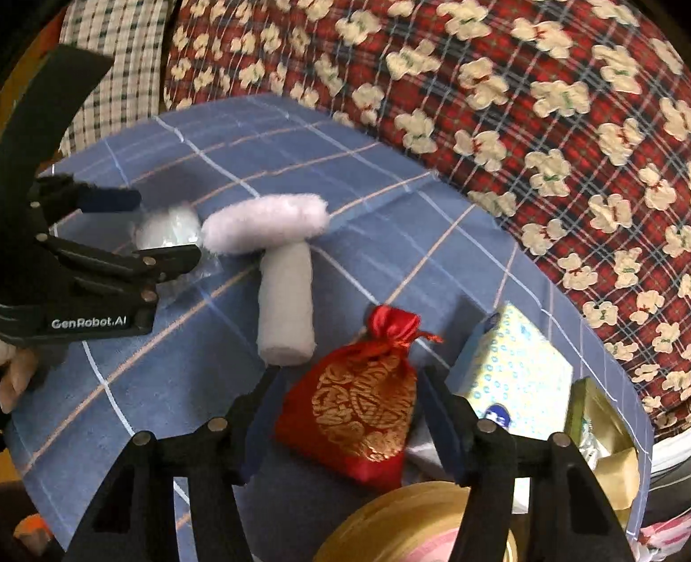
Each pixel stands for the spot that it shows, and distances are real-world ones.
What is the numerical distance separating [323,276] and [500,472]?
17.4cm

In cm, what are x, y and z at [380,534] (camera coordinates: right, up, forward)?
(1.4, -10.2, 7.4)

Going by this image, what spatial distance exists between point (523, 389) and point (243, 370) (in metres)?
0.169

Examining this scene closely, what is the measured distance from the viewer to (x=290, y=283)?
15.8 cm

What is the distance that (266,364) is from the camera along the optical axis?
15.2 cm

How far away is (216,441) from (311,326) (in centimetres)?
9.5

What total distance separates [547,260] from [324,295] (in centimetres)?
37.0

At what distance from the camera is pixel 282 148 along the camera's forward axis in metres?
0.311

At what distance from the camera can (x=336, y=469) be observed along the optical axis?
110mm

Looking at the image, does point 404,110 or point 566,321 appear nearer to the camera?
point 566,321

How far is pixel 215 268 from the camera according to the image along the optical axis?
18.0 cm

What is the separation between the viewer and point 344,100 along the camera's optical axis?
399mm

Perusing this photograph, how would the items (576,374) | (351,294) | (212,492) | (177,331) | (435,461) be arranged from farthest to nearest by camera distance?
(576,374)
(351,294)
(177,331)
(435,461)
(212,492)

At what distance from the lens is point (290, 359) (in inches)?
5.63

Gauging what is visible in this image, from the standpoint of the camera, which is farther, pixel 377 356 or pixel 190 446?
pixel 377 356

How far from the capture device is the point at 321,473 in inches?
4.84

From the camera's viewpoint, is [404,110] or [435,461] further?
[404,110]

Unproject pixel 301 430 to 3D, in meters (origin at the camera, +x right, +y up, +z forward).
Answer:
(-0.020, -0.067, 0.109)

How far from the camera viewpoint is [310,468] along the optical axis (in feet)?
0.404

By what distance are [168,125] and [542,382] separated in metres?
0.506

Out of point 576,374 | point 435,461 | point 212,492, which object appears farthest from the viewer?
point 576,374

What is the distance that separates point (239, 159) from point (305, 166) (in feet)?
0.254

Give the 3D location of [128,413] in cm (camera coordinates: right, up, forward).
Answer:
(-12.4, -7.2, 10.4)
